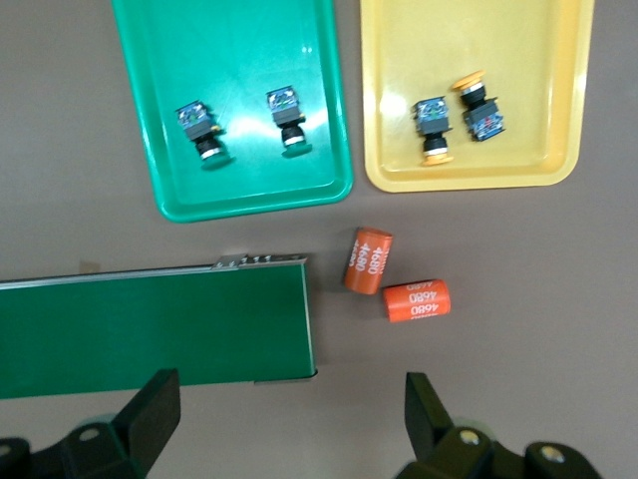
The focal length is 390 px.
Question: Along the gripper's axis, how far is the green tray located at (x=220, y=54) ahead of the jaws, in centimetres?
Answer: 34.6 centimetres

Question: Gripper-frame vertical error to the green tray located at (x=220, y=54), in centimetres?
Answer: 25.4 centimetres up

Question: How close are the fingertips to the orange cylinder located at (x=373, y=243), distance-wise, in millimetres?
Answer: 345 millimetres

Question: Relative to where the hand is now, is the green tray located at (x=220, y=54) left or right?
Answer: left

